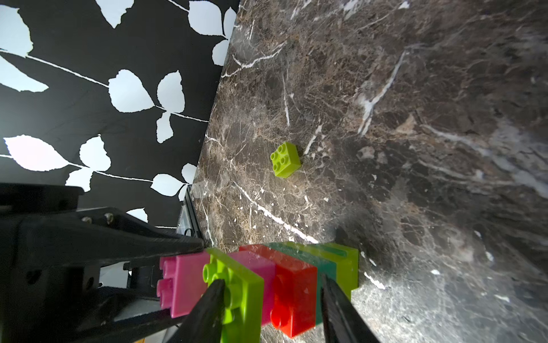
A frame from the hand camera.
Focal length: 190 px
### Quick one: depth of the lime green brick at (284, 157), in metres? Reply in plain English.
Seen from the camera, the lime green brick at (284, 157) lies at a depth of 0.237 metres.

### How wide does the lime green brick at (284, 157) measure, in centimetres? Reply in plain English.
Side to side, the width of the lime green brick at (284, 157) is about 3.5 centimetres.

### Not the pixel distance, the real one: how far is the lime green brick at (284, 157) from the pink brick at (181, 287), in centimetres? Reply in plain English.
Measured point to point, the lime green brick at (284, 157) and the pink brick at (181, 287) are 16.3 centimetres apart.

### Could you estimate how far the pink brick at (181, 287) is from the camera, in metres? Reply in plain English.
Relative to the camera, the pink brick at (181, 287) sits at a depth of 0.115 metres.

